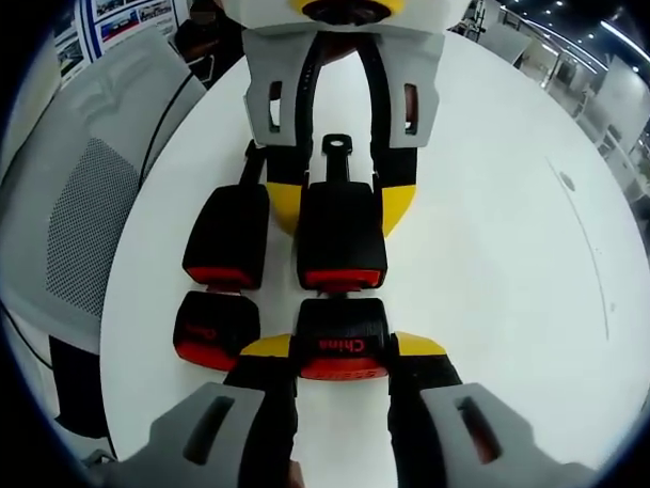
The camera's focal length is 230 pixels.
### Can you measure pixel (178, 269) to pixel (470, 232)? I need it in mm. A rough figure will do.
244 mm

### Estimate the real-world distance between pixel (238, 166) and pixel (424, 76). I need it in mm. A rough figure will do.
181 mm

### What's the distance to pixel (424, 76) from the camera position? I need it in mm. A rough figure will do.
79 mm

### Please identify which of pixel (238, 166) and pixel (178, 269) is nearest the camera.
pixel (178, 269)

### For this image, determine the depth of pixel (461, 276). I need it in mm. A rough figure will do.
149 mm

